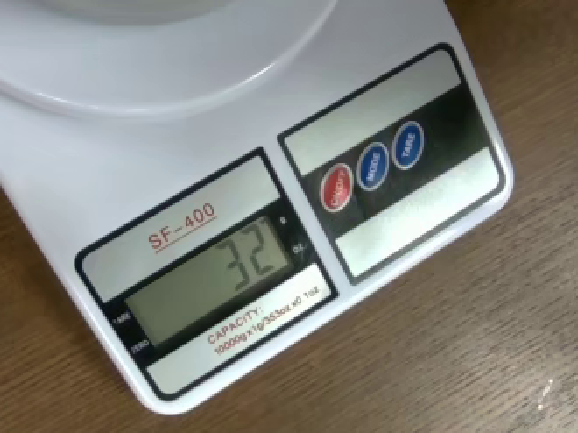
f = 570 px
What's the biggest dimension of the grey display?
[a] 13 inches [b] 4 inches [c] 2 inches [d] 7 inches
[c]
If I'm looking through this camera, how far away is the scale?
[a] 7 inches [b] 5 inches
[a]
